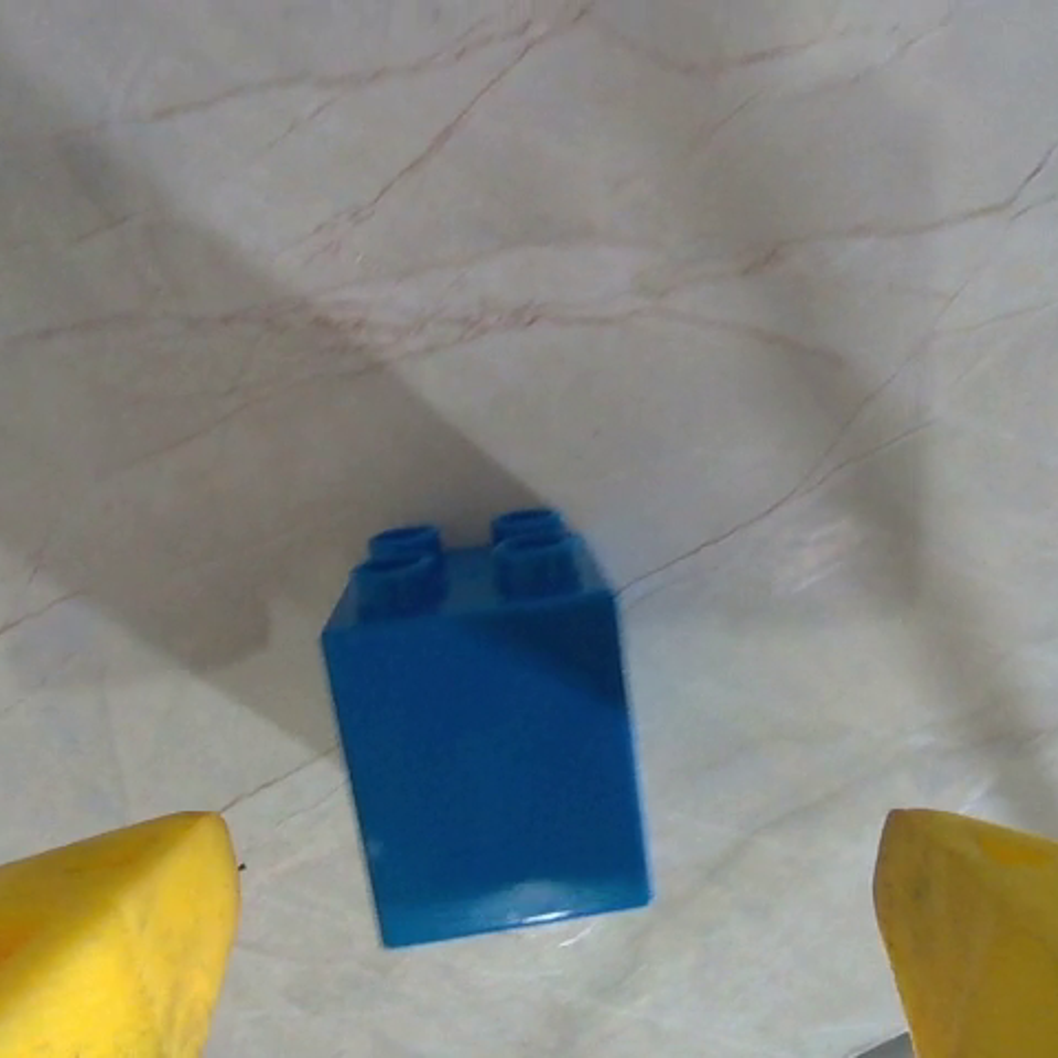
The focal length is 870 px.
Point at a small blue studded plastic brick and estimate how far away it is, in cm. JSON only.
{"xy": [474, 660], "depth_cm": 9.1}
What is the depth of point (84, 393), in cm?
11.2
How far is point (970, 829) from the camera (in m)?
0.083
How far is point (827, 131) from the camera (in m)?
0.113
